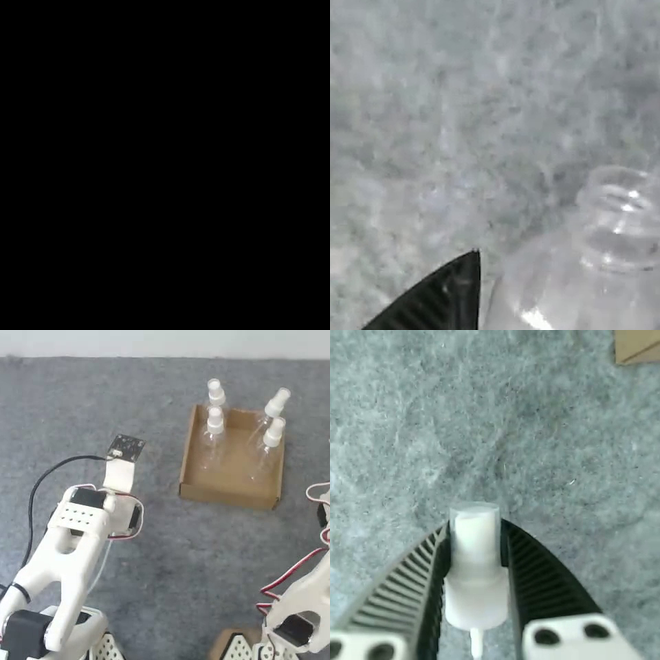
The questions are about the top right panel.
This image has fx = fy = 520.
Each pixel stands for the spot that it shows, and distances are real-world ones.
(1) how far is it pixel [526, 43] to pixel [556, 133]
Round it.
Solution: 2 centimeters or so.
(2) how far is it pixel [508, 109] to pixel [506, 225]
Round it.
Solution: 3 centimeters or so.
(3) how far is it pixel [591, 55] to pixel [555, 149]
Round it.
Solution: 2 centimeters or so.
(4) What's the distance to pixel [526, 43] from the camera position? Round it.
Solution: Depth: 11 centimeters.
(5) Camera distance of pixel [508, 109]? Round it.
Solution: Roughly 12 centimeters.
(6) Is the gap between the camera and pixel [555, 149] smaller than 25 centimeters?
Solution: yes
